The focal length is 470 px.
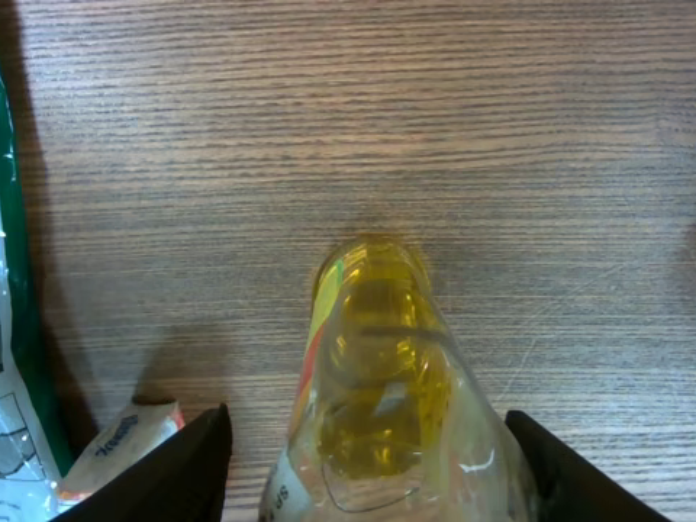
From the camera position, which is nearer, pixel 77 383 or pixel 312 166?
pixel 312 166

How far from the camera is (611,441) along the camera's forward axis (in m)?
0.208

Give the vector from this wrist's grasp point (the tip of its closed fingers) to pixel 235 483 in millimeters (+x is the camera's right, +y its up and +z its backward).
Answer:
(-54, -67, -121)

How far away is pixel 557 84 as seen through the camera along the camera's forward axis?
16.9 centimetres

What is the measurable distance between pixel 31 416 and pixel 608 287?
0.236 metres

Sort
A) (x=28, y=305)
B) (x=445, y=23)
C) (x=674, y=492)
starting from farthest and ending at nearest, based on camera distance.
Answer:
(x=674, y=492), (x=28, y=305), (x=445, y=23)

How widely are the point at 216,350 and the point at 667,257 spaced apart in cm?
18.9

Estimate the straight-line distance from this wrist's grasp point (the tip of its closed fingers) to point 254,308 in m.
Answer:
0.108

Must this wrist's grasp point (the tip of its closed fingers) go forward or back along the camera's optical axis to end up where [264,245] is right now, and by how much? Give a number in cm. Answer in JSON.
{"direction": "forward", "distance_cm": 9.1}

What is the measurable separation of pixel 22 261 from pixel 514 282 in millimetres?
191

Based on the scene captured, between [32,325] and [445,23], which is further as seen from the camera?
[32,325]

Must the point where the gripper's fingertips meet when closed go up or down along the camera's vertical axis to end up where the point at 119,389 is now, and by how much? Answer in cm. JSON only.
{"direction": "down", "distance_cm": 2.0}

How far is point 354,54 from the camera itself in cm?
16.7

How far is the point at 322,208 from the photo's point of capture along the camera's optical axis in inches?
7.17

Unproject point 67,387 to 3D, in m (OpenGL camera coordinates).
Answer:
(-0.120, -0.054, -0.204)

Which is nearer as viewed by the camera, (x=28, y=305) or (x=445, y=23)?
(x=445, y=23)

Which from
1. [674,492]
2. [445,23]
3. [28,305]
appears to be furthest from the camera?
[674,492]

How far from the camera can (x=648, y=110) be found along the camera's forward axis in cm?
17.1

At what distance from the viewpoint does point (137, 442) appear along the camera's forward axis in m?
0.176

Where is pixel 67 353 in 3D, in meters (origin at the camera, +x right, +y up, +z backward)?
(-0.117, -0.038, -0.199)

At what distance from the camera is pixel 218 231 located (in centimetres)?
18.5

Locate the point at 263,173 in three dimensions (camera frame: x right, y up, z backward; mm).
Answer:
(-32, 33, -179)

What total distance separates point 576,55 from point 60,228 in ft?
0.672

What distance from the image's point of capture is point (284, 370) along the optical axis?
0.657ft

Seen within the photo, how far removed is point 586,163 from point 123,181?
0.578 feet

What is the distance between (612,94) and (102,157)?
191 millimetres

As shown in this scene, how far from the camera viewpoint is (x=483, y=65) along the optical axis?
0.168 metres
